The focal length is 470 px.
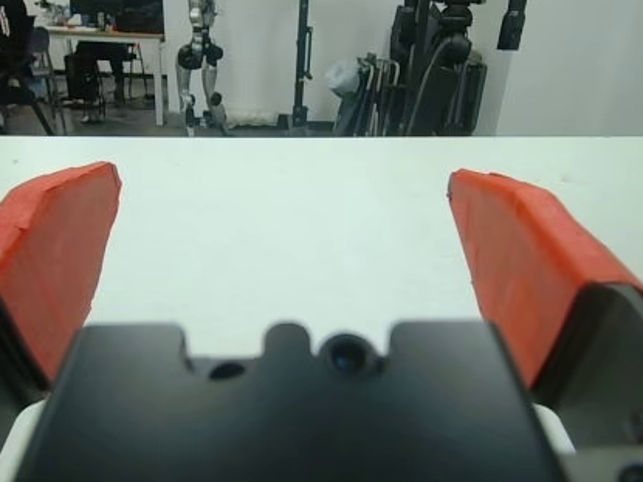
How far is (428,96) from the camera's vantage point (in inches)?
80.87

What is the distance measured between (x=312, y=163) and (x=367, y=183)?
0.092 metres

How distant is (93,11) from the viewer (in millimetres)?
3357

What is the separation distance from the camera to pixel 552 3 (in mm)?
2336

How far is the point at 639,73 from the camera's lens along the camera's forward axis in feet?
8.202

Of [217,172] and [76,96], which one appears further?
[76,96]

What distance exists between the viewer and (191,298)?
272 millimetres

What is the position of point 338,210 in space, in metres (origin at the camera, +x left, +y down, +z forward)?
(-0.015, -0.029, 0.433)

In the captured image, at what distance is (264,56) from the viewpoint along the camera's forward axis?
3.268 m

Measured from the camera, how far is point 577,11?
2356mm

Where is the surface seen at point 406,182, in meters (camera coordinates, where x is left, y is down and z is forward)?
(-0.096, -0.067, 0.534)

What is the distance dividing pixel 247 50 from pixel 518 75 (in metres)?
1.804

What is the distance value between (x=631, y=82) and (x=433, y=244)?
275.3 cm

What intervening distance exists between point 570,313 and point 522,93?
2754 millimetres

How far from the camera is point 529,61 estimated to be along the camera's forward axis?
2.450m

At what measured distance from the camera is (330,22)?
3238 millimetres

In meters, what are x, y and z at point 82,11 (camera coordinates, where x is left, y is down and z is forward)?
(1.812, -1.744, 3.348)

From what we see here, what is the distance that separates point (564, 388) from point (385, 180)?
1.503 ft

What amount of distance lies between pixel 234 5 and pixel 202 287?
10.896 feet
